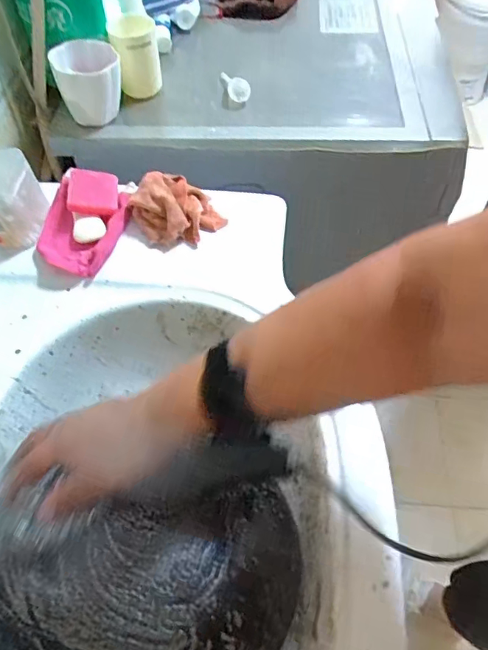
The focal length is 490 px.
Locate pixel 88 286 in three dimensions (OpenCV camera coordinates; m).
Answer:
(-0.180, -0.045, 0.571)

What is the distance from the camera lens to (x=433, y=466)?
1.195 metres

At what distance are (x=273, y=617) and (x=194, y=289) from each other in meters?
0.329

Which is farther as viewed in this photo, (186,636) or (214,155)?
(214,155)

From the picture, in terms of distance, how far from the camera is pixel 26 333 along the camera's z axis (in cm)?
54.1

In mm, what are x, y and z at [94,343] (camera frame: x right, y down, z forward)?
(-173, 21, 573)

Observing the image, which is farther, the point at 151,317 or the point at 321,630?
the point at 151,317

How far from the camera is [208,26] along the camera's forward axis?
906 millimetres

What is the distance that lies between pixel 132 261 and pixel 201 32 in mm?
554

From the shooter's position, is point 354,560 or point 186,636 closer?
point 186,636

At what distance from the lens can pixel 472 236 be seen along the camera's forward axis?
0.257 m

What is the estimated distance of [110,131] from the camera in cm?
71.3

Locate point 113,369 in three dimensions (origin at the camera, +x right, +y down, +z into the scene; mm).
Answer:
(-156, 53, 592)

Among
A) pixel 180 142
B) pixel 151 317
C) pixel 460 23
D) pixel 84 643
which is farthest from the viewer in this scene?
pixel 460 23

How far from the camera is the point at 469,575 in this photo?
2.896ft

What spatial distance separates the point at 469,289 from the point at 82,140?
0.618 metres

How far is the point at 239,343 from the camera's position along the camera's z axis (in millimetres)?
350

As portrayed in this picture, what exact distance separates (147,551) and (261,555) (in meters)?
0.088

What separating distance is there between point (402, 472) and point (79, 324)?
937 millimetres

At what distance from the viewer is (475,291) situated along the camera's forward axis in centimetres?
24.8

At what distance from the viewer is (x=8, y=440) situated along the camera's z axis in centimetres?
50.6

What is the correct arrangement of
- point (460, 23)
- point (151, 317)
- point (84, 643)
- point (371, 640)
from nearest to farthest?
point (84, 643) → point (371, 640) → point (151, 317) → point (460, 23)

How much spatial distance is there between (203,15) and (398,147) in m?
0.517
